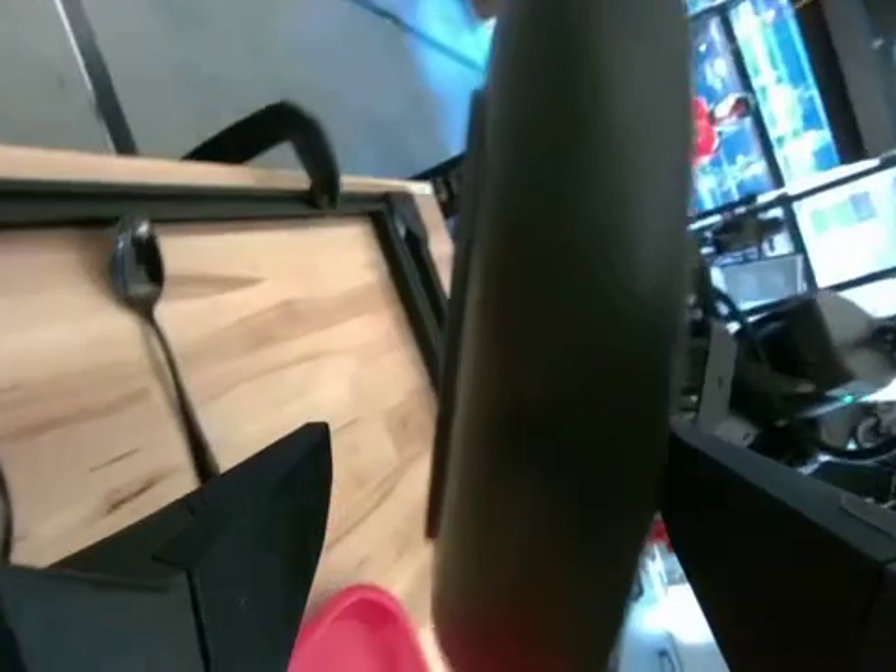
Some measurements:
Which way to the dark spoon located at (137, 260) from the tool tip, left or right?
Left, that's it.
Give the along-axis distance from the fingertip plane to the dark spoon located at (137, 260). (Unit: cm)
About 24.2 centimeters along the axis.
